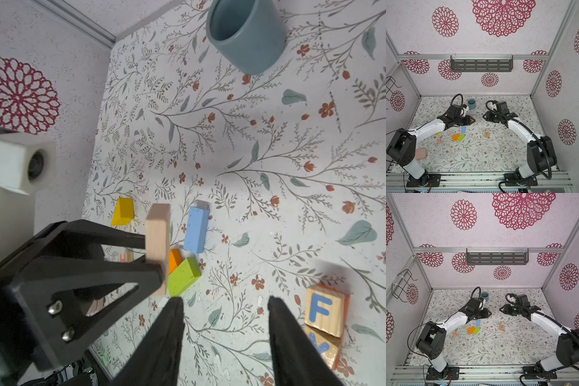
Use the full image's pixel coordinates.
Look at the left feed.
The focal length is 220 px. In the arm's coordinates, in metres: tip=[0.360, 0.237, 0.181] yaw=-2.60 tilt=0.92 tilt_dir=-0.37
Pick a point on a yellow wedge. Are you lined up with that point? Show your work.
Yellow wedge: at (122, 211)
Spot straight below the gripper: (325, 267)
Gap right in the image ≈ -0.363 m
Gap up in the image ≈ 0.076 m
Image right, in the arm's axes = (cos(yaw), sin(yaw)) = (cos(-2.60), sin(-2.60)) = (-0.857, -0.516)
Image up, in the arm's axes = (-sin(yaw), cos(yaw)) = (0.516, -0.857)
Move = gap right * image right + gap up * image up = -0.363 * (-0.857, -0.516) + 0.076 * (0.516, -0.857) = (0.350, 0.122) m
New position = tip + move = (0.360, 0.237) + (0.350, 0.122) = (0.710, 0.359) m
Length of the move = sqrt(0.350^2 + 0.122^2) = 0.371 m
Lined up (within 0.02 m)? 0.371 >= 0.02, so no
